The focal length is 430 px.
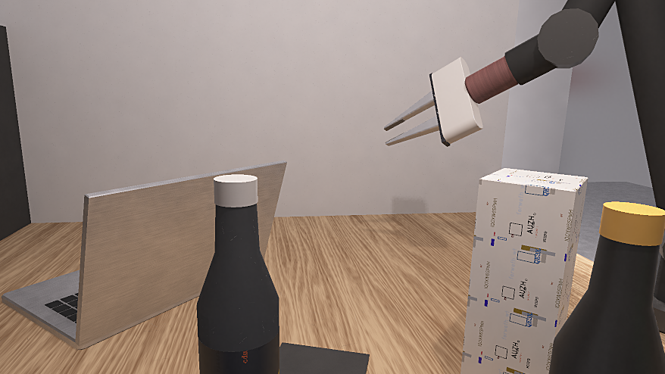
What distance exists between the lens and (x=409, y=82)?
1.027 m

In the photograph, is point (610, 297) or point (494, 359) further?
point (494, 359)

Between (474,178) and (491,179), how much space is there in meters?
0.770

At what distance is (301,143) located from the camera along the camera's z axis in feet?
3.321

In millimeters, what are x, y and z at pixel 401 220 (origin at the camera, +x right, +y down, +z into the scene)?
(165, 81, 1034)

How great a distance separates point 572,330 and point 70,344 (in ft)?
1.676

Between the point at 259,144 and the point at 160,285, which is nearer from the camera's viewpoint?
the point at 160,285

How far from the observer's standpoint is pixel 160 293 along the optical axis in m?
0.554

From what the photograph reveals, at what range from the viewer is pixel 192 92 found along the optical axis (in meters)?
0.948

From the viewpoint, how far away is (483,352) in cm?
40.1

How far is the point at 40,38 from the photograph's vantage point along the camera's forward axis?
0.876 meters

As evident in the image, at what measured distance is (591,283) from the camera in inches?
10.03

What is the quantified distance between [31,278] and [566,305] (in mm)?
742

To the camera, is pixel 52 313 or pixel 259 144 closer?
pixel 52 313

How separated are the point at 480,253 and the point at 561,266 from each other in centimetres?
6.6

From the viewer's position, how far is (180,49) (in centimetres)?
92.5

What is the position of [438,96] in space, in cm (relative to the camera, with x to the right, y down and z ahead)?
(16.0, -13.7, 65.0)
